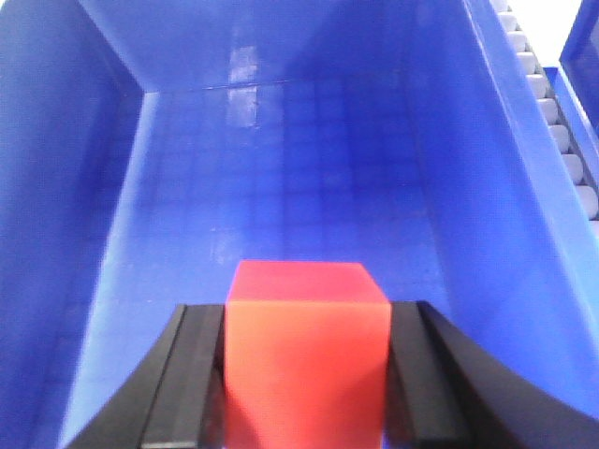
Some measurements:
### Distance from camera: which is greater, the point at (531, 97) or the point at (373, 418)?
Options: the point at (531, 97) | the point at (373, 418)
the point at (531, 97)

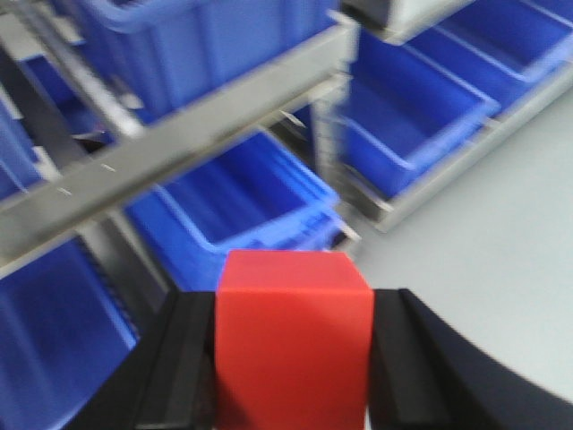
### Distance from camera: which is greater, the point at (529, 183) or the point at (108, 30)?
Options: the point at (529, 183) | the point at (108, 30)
the point at (529, 183)

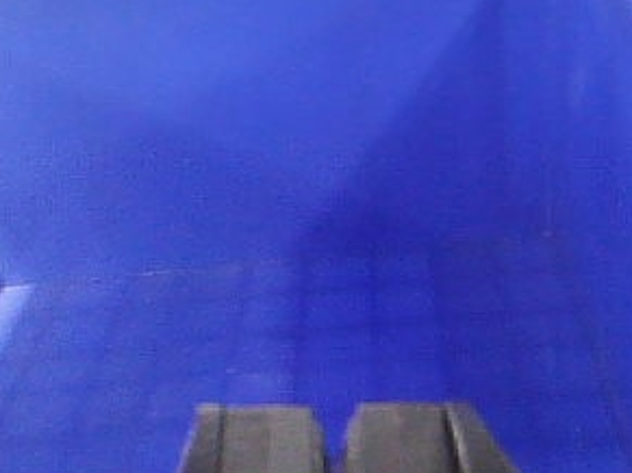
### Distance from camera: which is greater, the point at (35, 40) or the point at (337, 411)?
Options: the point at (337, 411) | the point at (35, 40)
the point at (35, 40)

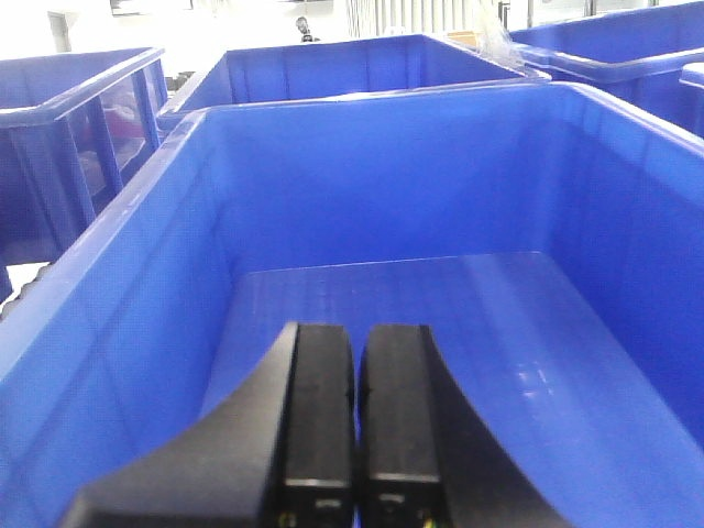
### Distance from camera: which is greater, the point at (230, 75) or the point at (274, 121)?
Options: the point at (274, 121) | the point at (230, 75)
the point at (230, 75)

